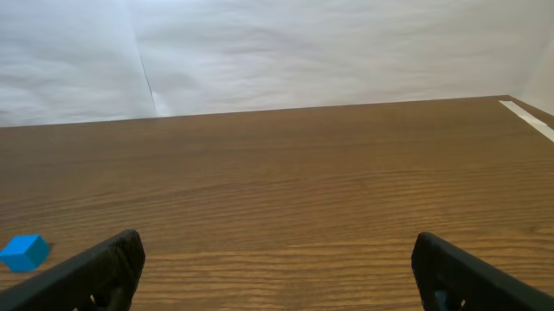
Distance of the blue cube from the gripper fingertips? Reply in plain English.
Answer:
Looks like 0.329 meters.
